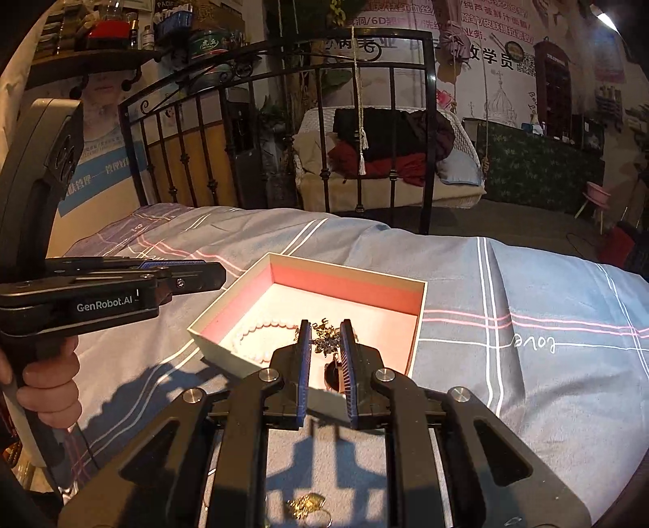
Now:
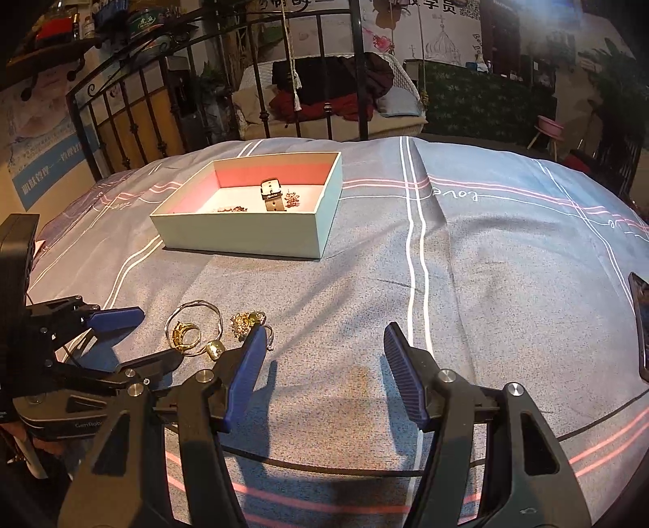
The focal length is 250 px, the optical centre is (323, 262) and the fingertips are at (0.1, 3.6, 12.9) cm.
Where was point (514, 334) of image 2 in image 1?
out of view
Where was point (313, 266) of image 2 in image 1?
[383, 444]
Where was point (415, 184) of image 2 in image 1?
[495, 321]
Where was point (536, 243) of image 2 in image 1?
[596, 405]
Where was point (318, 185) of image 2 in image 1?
[393, 313]
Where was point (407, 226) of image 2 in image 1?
[485, 396]
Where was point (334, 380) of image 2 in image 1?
out of view
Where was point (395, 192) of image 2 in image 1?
[475, 335]
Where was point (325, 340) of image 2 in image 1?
out of view
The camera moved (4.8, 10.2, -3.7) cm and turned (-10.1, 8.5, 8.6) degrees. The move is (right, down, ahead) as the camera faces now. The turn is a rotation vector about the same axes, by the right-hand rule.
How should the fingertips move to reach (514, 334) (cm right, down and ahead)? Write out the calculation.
In image 1: out of view, so can't triangulate
Estimated depth ~ 13.7 cm
Right of the camera ~ 13.9 cm
Down from the camera ~ 5.2 cm
From the fingertips = (right, down, depth) - fingertips = (13.9, 5.2, 13.7) - (0.1, 3.6, 12.9) = (13.8, 1.6, 0.8) cm
Between the fingers? no
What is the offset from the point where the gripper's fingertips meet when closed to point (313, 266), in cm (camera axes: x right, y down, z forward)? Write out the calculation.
In image 1: (383, 444)
Lens distortion: too large to triangulate
Estimated depth ~ 21.6 cm
Right of the camera = (x - centre x) * depth / focal length = (313 - 323) * 21.6 / 250 = -0.9 cm
Down from the camera = (y - centre y) * depth / focal length = (266 - 262) * 21.6 / 250 = 0.3 cm
From the fingertips = (right, down, depth) - fingertips = (-0.9, 0.3, 21.6) - (0.1, 3.6, 12.9) = (-1.0, -3.3, 8.7) cm
Between the fingers? no
